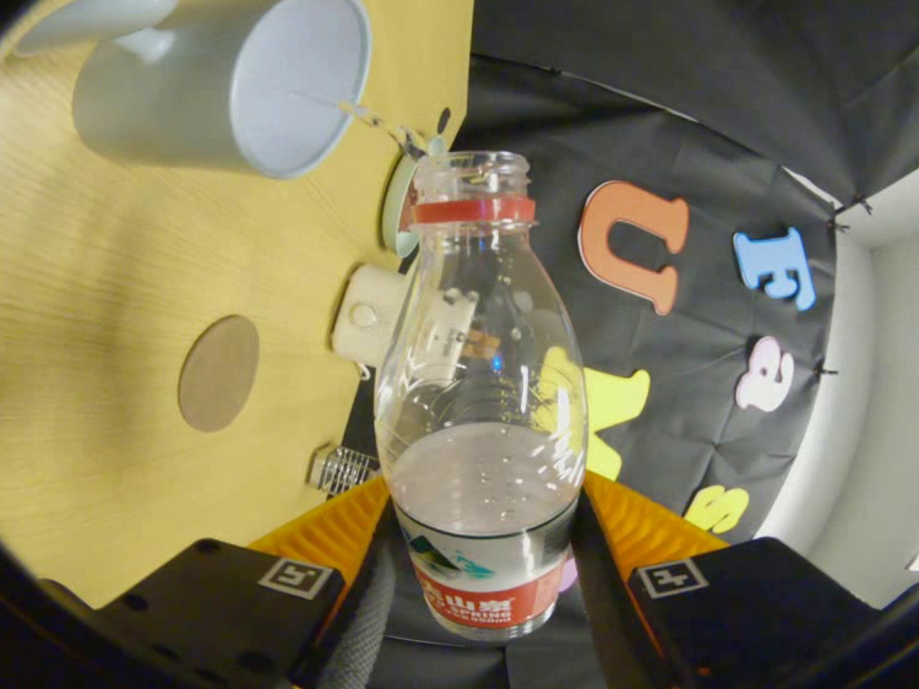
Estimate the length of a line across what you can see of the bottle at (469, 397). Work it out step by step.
Physical size ~ 5.4 cm
Edge pixels: (376, 397), (586, 397)
Size in the image = 586 - 376 = 210 px
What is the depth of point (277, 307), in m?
0.345
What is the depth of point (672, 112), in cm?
94.5
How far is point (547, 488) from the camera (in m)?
0.094
